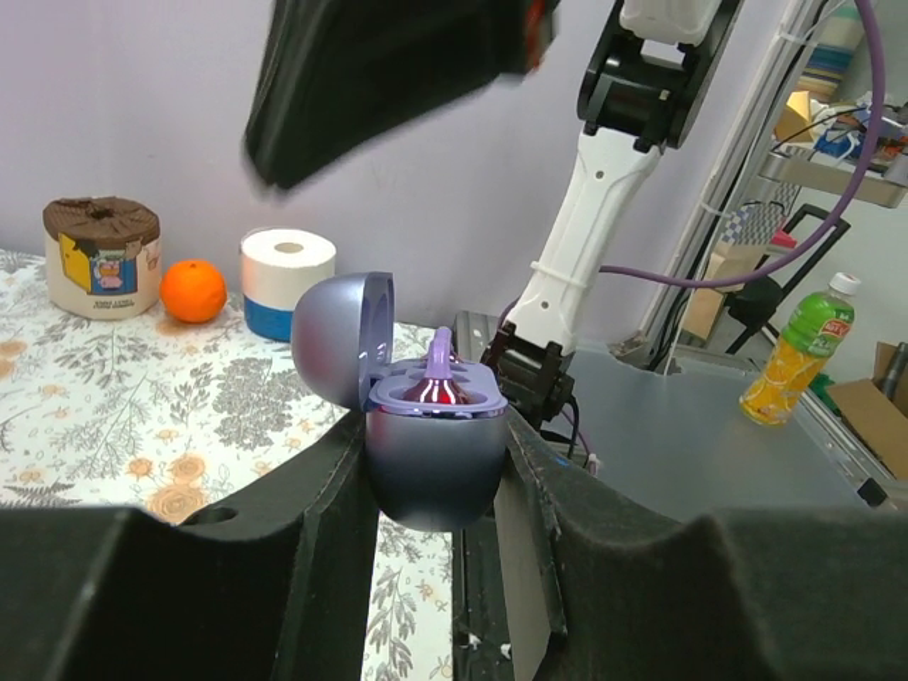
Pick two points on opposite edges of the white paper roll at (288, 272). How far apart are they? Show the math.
Actual size ≈ 14.7 cm
Opposite edges: (288, 229), (288, 341)
Apparent size = 341 - 229 = 112 px
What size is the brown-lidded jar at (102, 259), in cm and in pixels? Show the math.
Actual size ≈ 14.6 cm
Opposite edges: (102, 197), (102, 319)
Apparent size = 319 - 197 = 122 px
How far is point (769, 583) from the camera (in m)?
0.032
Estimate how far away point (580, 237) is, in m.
0.478
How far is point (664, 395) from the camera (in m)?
0.782
